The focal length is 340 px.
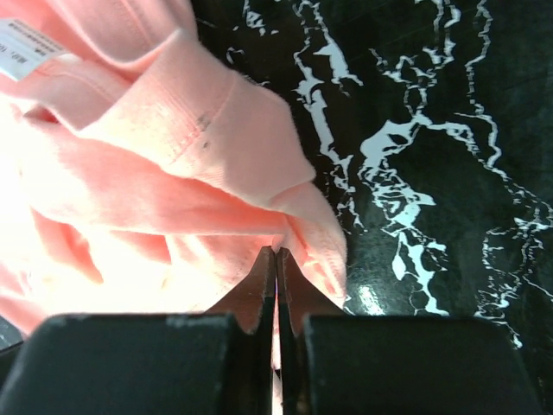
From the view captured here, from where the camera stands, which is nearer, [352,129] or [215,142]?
[215,142]

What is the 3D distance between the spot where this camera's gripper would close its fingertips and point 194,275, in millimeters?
39

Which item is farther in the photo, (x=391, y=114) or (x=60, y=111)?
(x=391, y=114)

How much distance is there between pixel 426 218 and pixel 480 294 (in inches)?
1.99

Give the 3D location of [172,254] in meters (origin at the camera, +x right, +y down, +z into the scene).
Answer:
(-0.048, 0.019, 0.149)

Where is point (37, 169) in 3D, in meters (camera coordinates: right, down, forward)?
(-0.082, -0.014, 0.114)

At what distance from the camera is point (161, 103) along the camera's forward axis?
85mm

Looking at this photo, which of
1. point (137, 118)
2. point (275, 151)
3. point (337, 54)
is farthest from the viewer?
point (337, 54)

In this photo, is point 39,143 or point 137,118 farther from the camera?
point 39,143

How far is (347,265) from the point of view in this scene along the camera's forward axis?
18.7 centimetres

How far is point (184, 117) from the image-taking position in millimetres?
87

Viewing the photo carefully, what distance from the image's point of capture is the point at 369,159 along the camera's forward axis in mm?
150

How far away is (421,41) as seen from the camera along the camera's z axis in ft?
0.39

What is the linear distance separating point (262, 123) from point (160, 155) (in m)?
0.03

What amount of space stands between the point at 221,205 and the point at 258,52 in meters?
0.07

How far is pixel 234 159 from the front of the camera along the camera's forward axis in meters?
0.10

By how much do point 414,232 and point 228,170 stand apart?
105mm

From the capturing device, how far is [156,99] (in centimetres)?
8.4

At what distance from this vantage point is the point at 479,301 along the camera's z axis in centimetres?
16.8

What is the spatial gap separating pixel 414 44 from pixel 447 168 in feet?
0.17

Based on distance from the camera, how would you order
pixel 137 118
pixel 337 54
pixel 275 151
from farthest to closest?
pixel 337 54 > pixel 275 151 > pixel 137 118

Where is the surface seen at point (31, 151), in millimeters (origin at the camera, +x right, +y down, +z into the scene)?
(-83, -20, 112)

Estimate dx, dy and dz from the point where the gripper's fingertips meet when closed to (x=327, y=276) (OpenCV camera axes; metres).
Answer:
(0.025, 0.012, 0.015)

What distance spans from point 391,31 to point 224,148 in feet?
0.26

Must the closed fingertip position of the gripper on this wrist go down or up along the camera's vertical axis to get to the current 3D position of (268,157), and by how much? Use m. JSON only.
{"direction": "up", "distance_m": 0.036}

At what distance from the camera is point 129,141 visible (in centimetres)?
9.0

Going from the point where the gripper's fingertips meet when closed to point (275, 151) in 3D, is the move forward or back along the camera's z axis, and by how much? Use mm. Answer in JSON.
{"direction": "back", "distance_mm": 43}
